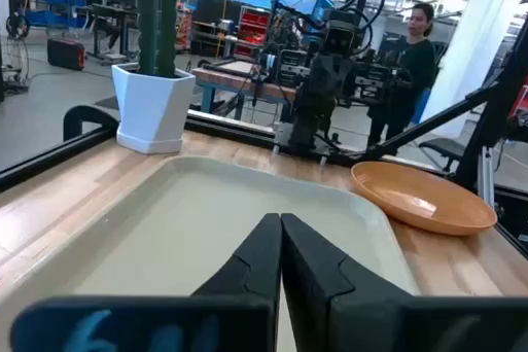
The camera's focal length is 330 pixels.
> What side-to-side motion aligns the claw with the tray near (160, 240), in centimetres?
That's 11.7 centimetres to the left.
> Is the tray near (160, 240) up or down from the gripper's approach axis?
Shift down.
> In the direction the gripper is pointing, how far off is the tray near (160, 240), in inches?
About 9.2 inches, forward only.
